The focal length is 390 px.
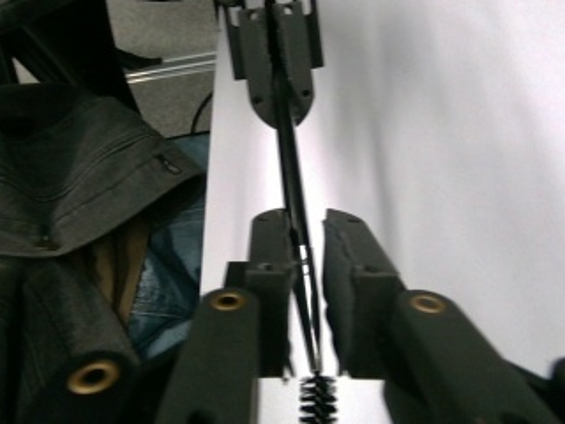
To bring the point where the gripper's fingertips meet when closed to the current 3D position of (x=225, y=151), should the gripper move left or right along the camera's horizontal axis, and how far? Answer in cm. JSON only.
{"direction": "left", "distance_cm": 4.1}

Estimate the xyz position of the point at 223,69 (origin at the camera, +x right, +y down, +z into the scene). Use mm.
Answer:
(-43, -102, 274)

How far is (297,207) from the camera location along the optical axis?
121 mm

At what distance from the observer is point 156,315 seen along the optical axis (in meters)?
0.302

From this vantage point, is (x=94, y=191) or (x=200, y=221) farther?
(x=200, y=221)

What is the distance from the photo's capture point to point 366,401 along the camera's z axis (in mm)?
168

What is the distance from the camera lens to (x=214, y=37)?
3.996ft

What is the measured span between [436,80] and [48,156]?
0.314m

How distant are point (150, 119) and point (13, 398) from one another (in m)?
0.998

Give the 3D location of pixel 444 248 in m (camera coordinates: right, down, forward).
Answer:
(0.079, 0.018, 0.191)

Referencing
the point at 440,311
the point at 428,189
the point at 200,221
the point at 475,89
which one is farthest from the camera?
the point at 200,221

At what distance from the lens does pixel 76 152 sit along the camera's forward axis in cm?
32.4

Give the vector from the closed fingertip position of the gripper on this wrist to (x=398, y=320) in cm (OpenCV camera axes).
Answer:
(1.7, 1.3, -4.4)

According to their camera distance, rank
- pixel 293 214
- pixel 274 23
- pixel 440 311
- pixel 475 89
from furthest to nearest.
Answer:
pixel 475 89 → pixel 274 23 → pixel 293 214 → pixel 440 311

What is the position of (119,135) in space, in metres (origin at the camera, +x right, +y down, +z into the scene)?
(-0.143, -0.067, 0.329)

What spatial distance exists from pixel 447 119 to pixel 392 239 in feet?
0.269

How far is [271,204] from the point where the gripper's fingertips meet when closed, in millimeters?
108

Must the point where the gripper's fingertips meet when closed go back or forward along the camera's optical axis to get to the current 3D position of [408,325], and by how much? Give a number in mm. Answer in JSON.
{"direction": "back", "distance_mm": 48}

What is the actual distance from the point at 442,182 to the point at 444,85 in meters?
0.068

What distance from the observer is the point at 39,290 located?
264mm

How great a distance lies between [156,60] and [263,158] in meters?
1.153

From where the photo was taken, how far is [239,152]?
0.787 ft

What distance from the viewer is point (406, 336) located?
0.212 ft

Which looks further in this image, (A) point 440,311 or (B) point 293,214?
(B) point 293,214

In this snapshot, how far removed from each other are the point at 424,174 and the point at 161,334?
229 mm

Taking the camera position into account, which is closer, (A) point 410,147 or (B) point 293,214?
(B) point 293,214

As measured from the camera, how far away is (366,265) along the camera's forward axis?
80 millimetres
